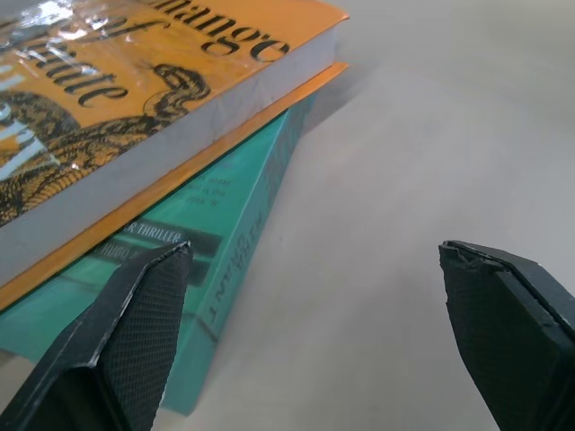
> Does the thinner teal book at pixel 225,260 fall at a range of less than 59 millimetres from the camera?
Nope.
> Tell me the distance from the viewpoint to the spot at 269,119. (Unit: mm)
177 millimetres.
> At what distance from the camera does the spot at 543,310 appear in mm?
63 millimetres.
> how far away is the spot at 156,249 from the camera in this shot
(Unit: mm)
87 millimetres.
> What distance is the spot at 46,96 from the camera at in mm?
155 millimetres.
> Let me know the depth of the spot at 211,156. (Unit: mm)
162 millimetres.
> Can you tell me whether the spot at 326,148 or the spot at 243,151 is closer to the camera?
The spot at 243,151.
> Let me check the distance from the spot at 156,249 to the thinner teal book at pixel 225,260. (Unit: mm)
51 millimetres.
